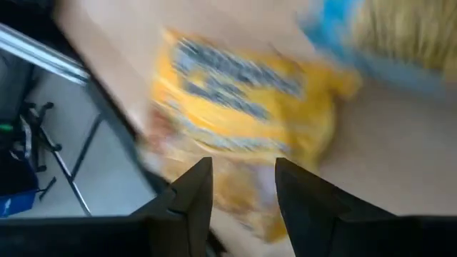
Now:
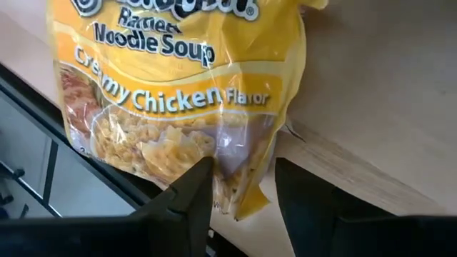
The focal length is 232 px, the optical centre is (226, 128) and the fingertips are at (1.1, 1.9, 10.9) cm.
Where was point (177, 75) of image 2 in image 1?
[239, 125]
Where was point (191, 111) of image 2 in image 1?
[244, 152]
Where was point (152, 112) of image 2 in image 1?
[213, 146]
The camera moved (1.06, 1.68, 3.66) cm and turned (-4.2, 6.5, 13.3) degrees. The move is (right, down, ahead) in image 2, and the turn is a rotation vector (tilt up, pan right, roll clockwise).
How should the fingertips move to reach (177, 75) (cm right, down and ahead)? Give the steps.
Same point in image 1: (239, 125)
Lens distortion: small
Corrected for the turn = (239, 125) rotated by (4.2, -6.5, -13.3) degrees = (210, 108)
Disparity in x = 210 − 177 = 33 px
Pixels from centre = 210 − 226 = -16 px
Depth = (focal length × move right − pixels from centre × move ahead) ÷ disparity = (232 × 1.06 − (-16) × 3.66) ÷ 33 = (245.92 − (-58.56)) ÷ 33 = 304.48 ÷ 33 = 9.2 cm
Right of the camera = (x − centre x) × depth ÷ focal length = (177 − 226) × 9.2 ÷ 232 = -1.9 cm
Down from the camera = (y − centre y) × depth ÷ focal length = (75 − 128) × 9.2 ÷ 232 = -2.1 cm
Offset = (right, down, depth) − fingertips = (-1.9, -2.1, 9.2) − (1.1, 1.9, 10.9) = (-3.0, -4.0, -1.7) cm
Between the fingers? no
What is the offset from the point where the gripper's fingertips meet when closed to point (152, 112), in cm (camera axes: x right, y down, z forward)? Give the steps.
Same point in image 1: (213, 146)
Lens distortion: small
Corrected for the turn = (213, 146) rotated by (4.2, -6.5, -13.3) degrees = (189, 135)
Disparity in x = 189 − 152 = 37 px
Pixels from centre = 189 − 226 = -37 px
Depth = (focal length × move right − pixels from centre × move ahead) ÷ disparity = (232 × 1.06 − (-37) × 3.66) ÷ 37 = (245.92 − (-135.42)) ÷ 37 = 381.34 ÷ 37 = 10.3 cm
Right of the camera = (x − centre x) × depth ÷ focal length = (152 − 226) × 10.3 ÷ 232 = -3.3 cm
Down from the camera = (y − centre y) × depth ÷ focal length = (112 − 128) × 10.3 ÷ 232 = -0.7 cm
Offset = (right, down, depth) − fingertips = (-3.3, -0.7, 10.3) − (1.1, 1.9, 10.9) = (-4.4, -2.6, -0.6) cm
Between the fingers? no
